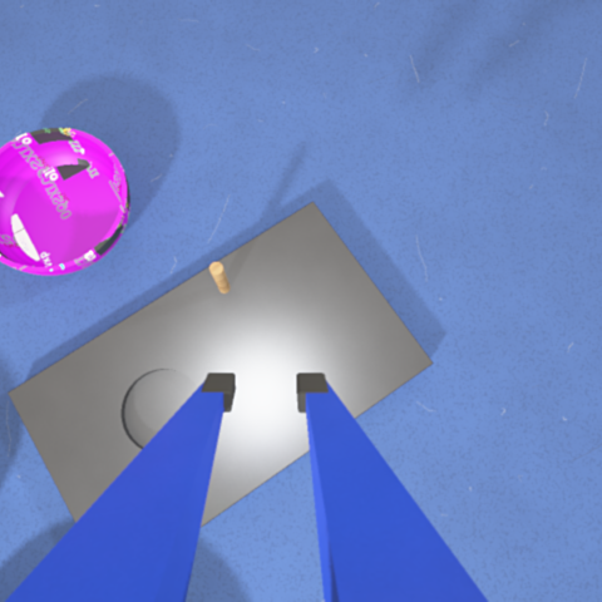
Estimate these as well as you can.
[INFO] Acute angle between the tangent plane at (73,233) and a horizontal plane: 0 deg
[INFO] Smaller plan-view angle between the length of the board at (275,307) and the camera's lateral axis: 35 deg
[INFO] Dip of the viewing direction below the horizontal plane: 77 deg
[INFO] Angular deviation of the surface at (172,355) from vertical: 90 deg
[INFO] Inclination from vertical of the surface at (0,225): 29 deg
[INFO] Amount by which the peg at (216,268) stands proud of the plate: 1.4 in
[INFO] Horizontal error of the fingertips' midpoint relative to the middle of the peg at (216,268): 2.3 in
